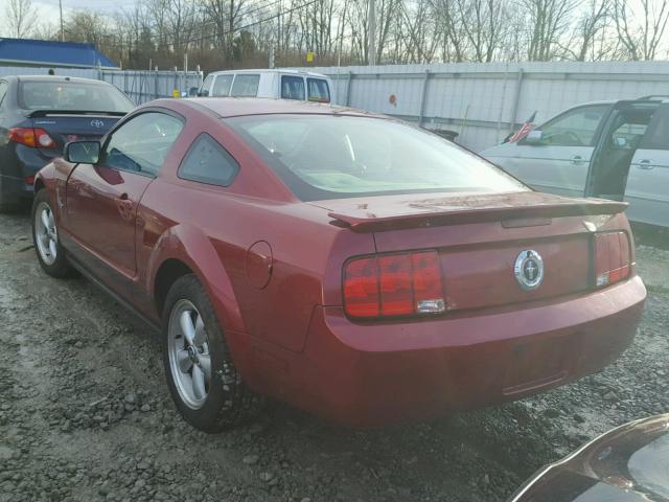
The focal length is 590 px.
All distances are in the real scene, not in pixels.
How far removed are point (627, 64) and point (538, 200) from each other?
9435 mm

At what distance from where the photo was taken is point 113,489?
87.4 inches

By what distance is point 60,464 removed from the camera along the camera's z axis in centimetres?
236

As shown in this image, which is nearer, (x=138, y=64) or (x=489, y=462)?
(x=489, y=462)

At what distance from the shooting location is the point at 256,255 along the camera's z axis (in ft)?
7.23

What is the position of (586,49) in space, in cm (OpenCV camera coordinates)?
(1394, -1111, 3244)

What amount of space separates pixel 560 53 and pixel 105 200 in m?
34.5

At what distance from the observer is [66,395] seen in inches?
114

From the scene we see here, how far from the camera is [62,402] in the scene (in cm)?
283

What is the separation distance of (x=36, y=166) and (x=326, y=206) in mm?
5013

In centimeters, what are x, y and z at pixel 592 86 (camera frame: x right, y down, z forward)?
(475, -304, 1084)

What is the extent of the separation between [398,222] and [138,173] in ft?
6.23

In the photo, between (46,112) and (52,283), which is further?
(46,112)

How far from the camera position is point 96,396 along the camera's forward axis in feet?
9.49

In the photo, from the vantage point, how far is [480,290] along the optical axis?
203 centimetres

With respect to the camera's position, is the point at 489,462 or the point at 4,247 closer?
the point at 489,462

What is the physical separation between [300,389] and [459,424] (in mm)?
1059

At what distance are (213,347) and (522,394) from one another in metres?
1.22

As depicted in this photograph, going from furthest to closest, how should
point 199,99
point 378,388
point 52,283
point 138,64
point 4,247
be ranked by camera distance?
point 138,64, point 4,247, point 52,283, point 199,99, point 378,388

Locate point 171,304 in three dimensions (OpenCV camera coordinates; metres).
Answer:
(-0.76, 0.25, 2.73)

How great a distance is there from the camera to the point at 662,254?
21.2ft

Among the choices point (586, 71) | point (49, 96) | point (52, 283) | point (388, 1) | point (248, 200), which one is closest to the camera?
point (248, 200)

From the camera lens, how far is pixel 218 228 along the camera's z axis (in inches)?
96.0
